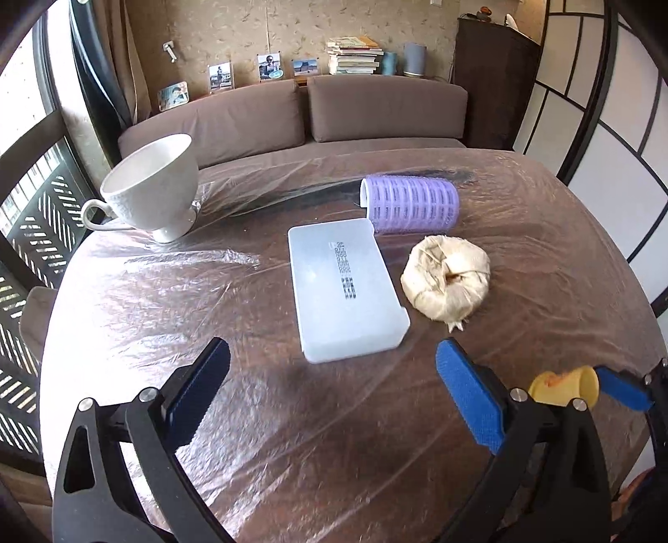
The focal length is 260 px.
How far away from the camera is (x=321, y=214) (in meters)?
0.20

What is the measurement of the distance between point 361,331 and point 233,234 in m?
0.13

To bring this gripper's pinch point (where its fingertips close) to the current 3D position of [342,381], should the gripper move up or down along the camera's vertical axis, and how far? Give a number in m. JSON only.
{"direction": "down", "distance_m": 0.021}

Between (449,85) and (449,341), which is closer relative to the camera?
(449,341)

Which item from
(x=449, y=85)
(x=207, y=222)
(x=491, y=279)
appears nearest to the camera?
(x=491, y=279)

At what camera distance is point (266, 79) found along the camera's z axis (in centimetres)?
101.8

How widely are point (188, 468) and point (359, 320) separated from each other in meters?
0.12

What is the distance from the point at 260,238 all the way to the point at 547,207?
0.32 metres

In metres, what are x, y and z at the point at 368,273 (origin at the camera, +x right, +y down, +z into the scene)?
(0.019, 0.000, 0.134)

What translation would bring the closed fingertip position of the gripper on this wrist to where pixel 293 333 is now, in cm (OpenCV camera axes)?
(-2.1, -0.1, 0.9)

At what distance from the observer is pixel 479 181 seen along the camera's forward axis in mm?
236

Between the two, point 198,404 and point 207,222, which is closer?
point 198,404

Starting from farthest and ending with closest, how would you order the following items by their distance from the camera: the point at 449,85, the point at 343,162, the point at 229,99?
1. the point at 449,85
2. the point at 229,99
3. the point at 343,162

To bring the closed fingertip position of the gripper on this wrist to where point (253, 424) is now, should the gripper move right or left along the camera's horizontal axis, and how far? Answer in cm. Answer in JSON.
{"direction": "left", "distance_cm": 3.9}

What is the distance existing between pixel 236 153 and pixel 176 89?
0.54 m

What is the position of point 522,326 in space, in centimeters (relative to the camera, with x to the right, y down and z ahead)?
(12.9, 3.6, 13.5)

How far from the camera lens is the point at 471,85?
1.08 meters

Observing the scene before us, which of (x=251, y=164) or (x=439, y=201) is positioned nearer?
(x=439, y=201)

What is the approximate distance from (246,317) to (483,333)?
0.14 metres

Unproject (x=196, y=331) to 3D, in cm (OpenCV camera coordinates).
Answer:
(-8.3, 3.6, 13.8)

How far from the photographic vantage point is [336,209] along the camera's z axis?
20.1cm

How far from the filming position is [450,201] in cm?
16.4

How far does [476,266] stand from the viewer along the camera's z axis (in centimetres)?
13.7

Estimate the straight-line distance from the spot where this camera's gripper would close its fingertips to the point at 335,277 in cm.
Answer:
3.2

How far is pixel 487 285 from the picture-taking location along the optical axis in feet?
0.43

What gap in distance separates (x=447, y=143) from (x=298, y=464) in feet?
5.06

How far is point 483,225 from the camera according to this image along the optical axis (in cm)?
19.3
